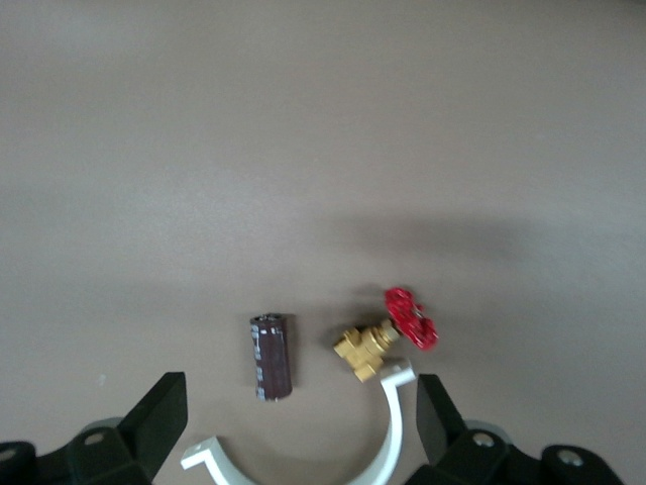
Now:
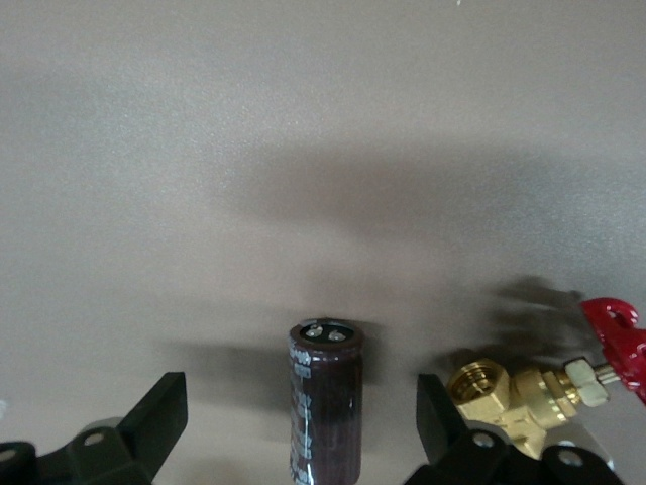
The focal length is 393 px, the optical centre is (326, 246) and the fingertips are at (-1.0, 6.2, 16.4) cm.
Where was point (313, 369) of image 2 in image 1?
[260, 335]
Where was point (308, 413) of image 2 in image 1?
[259, 356]
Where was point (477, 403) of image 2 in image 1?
[342, 345]
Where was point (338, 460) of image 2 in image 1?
[277, 378]
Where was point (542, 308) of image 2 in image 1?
[378, 299]
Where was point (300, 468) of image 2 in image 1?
[258, 387]
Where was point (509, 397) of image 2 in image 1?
[356, 341]
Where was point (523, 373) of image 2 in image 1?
[364, 329]
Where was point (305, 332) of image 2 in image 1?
[257, 318]
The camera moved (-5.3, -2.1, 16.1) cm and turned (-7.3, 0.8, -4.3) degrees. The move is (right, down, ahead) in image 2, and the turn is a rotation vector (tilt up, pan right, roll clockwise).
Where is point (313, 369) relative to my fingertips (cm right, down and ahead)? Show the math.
In image 1: (260, 335)
Lens distortion: small
With the camera's turn undone = (260, 335) rotated by (7.3, -0.8, 4.3) degrees = (251, 278)
Disparity in y = 278 − 369 = -91 px
Pixels from centre = 278 − 246 = 32 px
Depth = (focal length × move down − pixels from centre × move ahead) / disparity = (393 × (-2.1) − 32 × 16.1) / (-91) = (-825.3 − 515.2) / (-91) = -1340.5 / (-91) = 14.7 cm
Right of the camera = (x − centre x) × depth / focal length = (313 − 326) × 14.7 / 393 = -0.5 cm
Down from the camera = (y − centre y) × depth / focal length = (369 − 246) × 14.7 / 393 = 4.6 cm
From the fingertips = (right, down, depth) − fingertips = (-0.5, 4.6, 14.7) − (-1.0, 6.2, 16.4) = (0.5, -1.6, -1.7) cm
Would the fingertips close on that exact spot? maybe
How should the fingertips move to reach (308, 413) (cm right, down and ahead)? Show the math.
In image 1: (259, 356)
Lens distortion: small
With the camera's turn undone = (259, 356) rotated by (7.3, -0.8, 4.3) degrees = (249, 298)
Disparity in y = 298 − 413 = -115 px
Pixels from centre = 298 − 246 = 52 px
Depth = (focal length × move down − pixels from centre × move ahead) / disparity = (393 × (-2.1) − 52 × 16.1) / (-115) = (-825.3 − 837.2) / (-115) = -1662.5 / (-115) = 14.5 cm
Right of the camera = (x − centre x) × depth / focal length = (308 − 326) × 14.5 / 393 = -0.7 cm
Down from the camera = (y − centre y) × depth / focal length = (413 − 246) × 14.5 / 393 = 6.2 cm
From the fingertips = (right, down, depth) − fingertips = (-0.7, 6.2, 14.5) − (-1.0, 6.2, 16.4) = (0.3, 0.0, -1.9) cm
Would the fingertips close on that exact spot? yes
